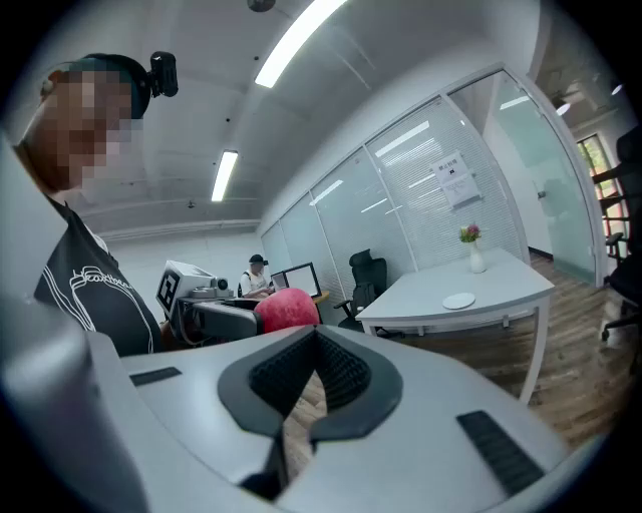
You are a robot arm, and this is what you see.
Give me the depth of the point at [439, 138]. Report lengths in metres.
About 1.068 m.
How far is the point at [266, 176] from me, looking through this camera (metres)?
About 3.394 m.
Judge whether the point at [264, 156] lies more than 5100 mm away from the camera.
Nope.
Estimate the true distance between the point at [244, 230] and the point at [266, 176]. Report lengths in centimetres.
About 159.1 cm.
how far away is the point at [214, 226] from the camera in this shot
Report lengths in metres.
About 3.159 m.
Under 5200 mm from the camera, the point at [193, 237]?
Yep.
